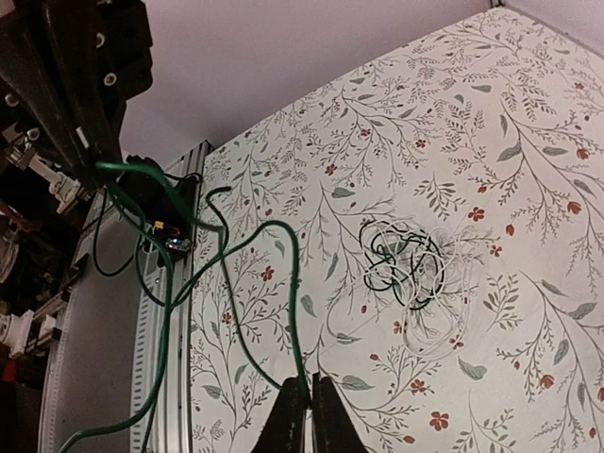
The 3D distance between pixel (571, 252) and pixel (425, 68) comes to 366 mm.
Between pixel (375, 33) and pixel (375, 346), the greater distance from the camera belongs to pixel (375, 33).
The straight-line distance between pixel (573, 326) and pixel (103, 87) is 349 mm.
